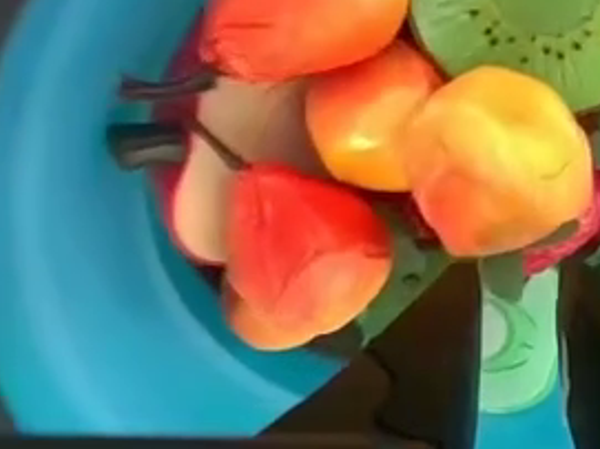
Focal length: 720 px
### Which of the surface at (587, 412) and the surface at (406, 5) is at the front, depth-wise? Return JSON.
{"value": "surface at (587, 412)"}

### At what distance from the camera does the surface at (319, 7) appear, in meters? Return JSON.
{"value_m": 0.104}

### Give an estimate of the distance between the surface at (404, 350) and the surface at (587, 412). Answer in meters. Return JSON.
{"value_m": 0.028}

